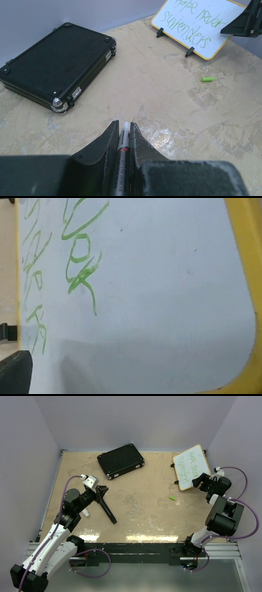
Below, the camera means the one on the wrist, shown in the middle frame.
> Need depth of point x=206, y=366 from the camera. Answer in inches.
3.2 inches
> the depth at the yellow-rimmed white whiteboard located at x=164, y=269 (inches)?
3.9 inches
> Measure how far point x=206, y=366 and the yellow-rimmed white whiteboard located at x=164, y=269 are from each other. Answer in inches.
1.3 inches
